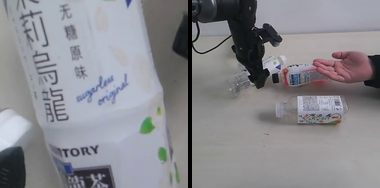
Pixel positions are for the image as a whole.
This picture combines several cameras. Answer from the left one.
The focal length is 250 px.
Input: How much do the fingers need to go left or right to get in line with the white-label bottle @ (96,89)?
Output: Left: 13 millimetres.
